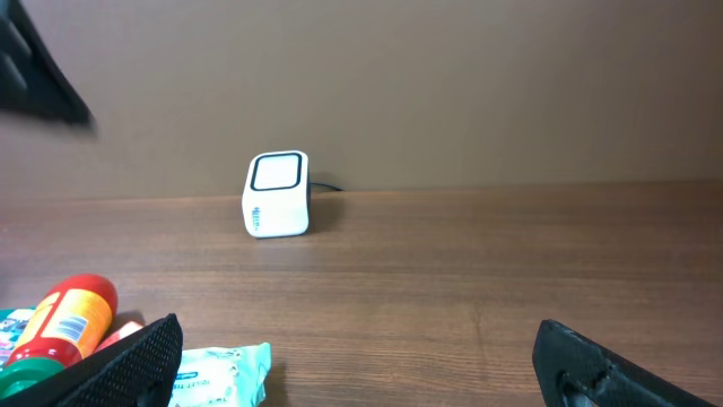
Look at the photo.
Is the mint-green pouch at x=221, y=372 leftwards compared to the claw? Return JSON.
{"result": true}
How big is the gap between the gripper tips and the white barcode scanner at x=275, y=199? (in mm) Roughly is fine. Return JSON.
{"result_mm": 423}
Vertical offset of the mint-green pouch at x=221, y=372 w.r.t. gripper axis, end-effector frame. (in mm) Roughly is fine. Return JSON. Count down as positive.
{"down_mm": 159}
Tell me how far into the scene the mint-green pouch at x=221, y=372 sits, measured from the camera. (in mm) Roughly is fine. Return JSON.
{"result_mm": 274}
